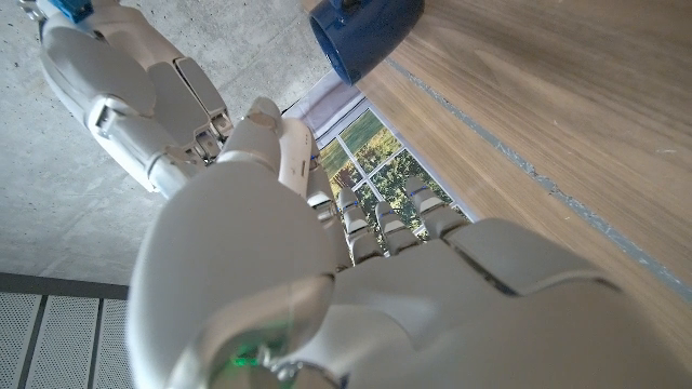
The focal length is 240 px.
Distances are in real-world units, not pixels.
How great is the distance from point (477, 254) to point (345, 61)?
24.3 cm

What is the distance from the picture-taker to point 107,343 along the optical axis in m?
1.097

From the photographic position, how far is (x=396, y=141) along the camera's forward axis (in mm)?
680

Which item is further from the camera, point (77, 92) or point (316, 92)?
point (316, 92)

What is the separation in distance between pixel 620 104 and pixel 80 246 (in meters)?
1.604

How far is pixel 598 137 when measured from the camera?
173mm

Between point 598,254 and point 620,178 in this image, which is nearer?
point 620,178

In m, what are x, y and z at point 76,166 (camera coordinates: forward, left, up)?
(0.845, 0.928, 0.110)

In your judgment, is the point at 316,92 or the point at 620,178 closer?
the point at 620,178

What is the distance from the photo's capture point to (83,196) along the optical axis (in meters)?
0.920

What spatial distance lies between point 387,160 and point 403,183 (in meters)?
0.084

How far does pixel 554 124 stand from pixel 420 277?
8.69 inches

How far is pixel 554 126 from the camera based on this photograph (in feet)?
0.660

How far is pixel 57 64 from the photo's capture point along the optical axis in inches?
4.72

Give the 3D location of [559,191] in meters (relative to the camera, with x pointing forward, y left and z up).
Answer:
(0.240, -0.218, 0.008)

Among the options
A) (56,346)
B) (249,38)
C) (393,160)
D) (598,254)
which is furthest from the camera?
(56,346)

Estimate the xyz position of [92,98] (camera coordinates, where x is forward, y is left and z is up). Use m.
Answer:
(0.122, 0.126, 0.048)

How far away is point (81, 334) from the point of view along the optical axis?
1.052m

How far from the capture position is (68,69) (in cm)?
12.0

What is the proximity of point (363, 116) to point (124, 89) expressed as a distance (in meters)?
0.700

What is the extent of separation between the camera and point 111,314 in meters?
1.165

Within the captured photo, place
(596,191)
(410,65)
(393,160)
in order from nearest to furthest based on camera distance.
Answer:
1. (596,191)
2. (410,65)
3. (393,160)

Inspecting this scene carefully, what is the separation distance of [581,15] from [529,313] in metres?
0.179
